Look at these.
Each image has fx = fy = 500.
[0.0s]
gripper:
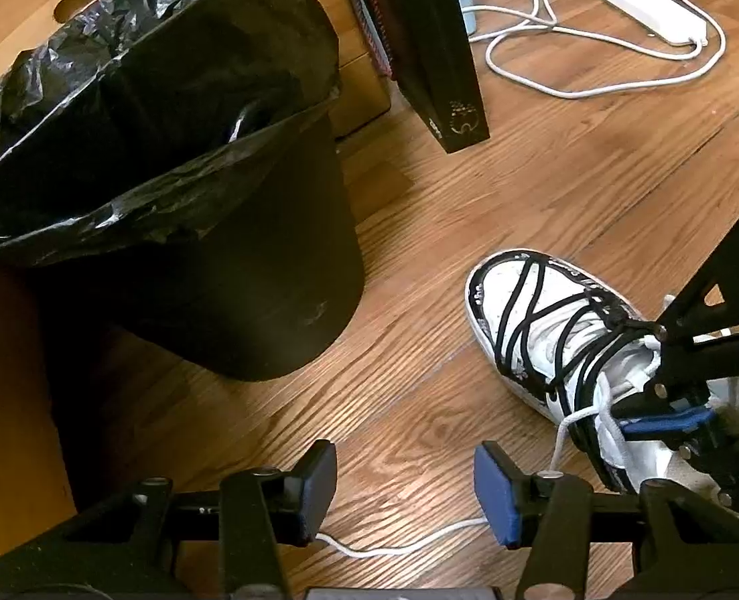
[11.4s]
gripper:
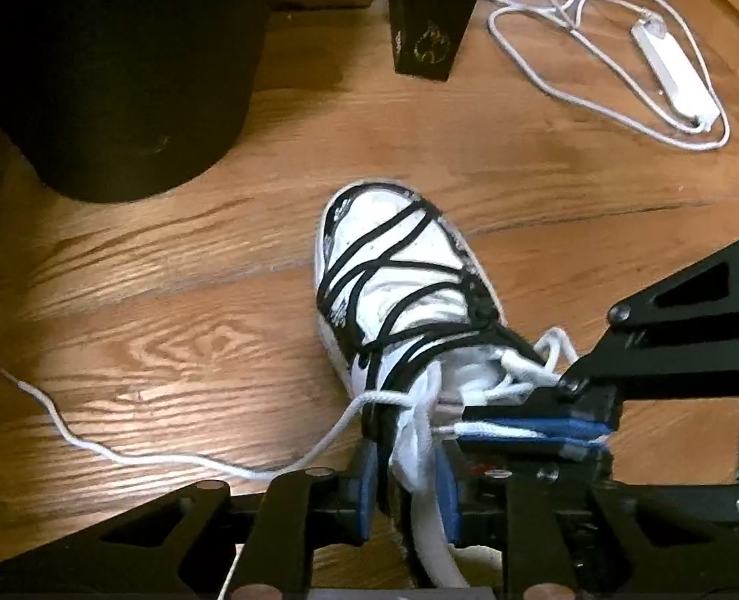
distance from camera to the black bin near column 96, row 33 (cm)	18
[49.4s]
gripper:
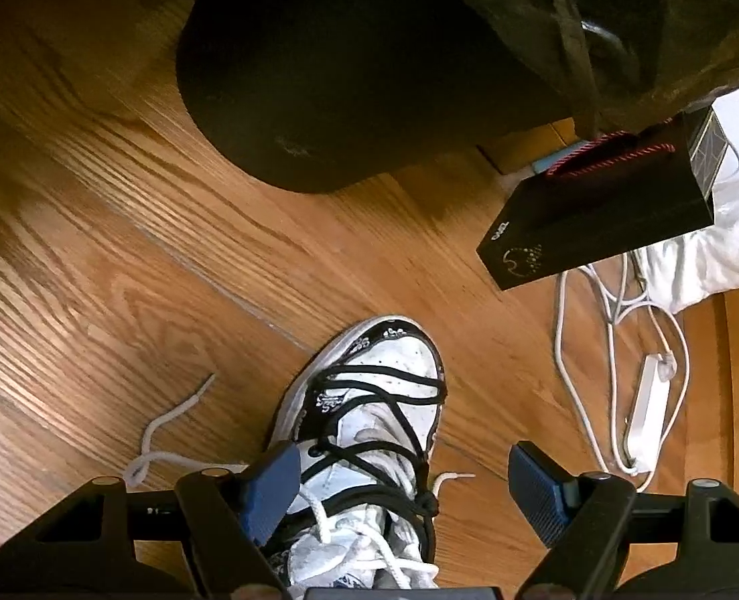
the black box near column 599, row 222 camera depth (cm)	38
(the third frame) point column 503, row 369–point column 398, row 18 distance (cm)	35
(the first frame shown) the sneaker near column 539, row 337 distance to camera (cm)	29
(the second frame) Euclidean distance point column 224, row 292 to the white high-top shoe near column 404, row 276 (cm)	12
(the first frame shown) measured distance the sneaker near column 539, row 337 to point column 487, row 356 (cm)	5
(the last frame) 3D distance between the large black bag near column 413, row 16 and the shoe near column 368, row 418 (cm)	19
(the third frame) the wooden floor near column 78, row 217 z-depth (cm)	24
